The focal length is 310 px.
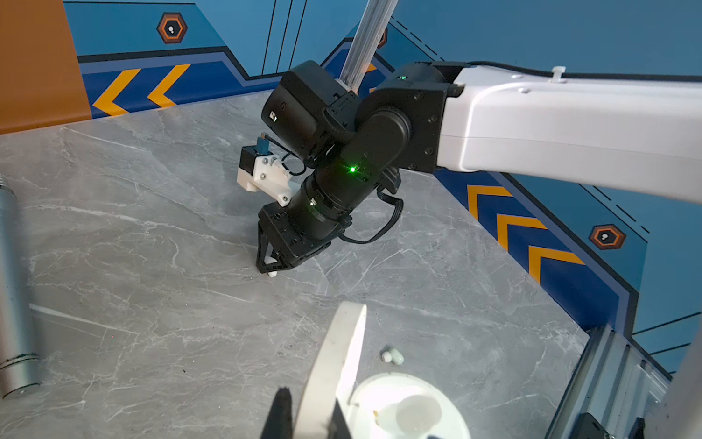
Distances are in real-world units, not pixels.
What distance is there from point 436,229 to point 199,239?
1.368ft

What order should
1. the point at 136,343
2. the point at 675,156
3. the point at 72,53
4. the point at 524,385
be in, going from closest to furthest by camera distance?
the point at 675,156, the point at 136,343, the point at 72,53, the point at 524,385

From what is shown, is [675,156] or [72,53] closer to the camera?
[675,156]

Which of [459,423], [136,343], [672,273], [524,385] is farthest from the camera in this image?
[672,273]

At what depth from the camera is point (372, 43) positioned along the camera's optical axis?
76.8 cm

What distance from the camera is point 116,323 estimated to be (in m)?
0.302

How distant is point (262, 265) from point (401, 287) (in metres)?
0.220

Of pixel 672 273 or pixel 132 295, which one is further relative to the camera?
pixel 672 273

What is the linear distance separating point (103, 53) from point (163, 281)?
32.5cm

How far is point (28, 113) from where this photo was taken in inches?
15.12

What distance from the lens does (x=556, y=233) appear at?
2.169ft

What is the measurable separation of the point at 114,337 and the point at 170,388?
3.10 inches

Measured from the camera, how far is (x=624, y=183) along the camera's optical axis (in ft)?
0.695

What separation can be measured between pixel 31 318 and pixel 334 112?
0.340 meters

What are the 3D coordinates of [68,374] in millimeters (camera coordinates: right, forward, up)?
(-271, 261, -140)

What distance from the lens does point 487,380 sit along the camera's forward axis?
0.468 meters

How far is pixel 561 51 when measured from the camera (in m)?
0.575

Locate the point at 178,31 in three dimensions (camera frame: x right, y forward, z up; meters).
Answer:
(-0.273, 0.462, 0.276)

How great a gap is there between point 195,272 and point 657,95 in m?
0.417

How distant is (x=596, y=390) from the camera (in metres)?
0.544

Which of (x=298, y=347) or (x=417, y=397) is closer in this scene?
(x=417, y=397)

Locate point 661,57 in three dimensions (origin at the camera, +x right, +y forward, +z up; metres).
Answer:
(0.423, 0.511, 0.209)

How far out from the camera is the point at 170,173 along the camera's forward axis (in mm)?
433
